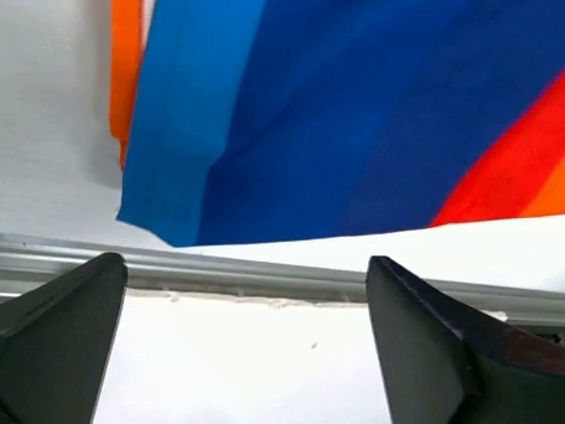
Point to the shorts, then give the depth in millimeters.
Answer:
[369, 82], 222 millimeters

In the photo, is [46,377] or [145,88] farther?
[145,88]

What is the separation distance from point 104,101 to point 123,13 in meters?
0.04

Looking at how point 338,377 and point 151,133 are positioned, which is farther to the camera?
point 338,377

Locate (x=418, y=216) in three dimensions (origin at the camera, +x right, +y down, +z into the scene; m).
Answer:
(0.079, 0.003, 0.288)

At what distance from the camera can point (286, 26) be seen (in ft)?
0.62

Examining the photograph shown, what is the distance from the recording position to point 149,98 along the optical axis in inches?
7.62

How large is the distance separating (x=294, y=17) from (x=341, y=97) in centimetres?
4.7

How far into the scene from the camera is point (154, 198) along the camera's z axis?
0.743 feet

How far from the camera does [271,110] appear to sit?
21.7cm

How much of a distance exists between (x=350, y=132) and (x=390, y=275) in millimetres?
126

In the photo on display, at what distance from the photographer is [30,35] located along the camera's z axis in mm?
169

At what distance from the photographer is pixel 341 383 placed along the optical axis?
449 millimetres

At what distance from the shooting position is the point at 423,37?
0.706 feet

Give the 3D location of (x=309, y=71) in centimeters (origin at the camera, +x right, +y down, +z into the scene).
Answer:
(1.1, -6.0, 20.9)

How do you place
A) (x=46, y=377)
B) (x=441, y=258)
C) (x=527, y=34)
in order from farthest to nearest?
(x=441, y=258) > (x=527, y=34) > (x=46, y=377)

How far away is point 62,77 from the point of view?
7.20 inches

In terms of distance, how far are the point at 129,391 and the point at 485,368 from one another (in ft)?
1.03
